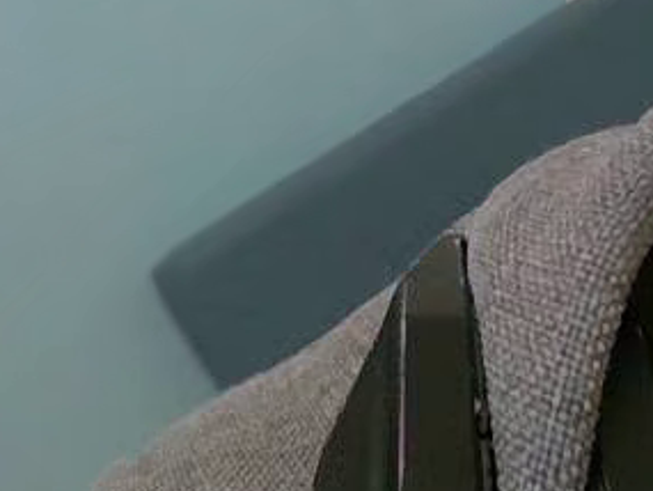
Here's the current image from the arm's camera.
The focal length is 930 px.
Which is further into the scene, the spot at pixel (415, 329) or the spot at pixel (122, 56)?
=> The spot at pixel (122, 56).
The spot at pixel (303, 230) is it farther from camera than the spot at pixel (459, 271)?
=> Yep.
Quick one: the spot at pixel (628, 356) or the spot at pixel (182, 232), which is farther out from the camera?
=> The spot at pixel (182, 232).
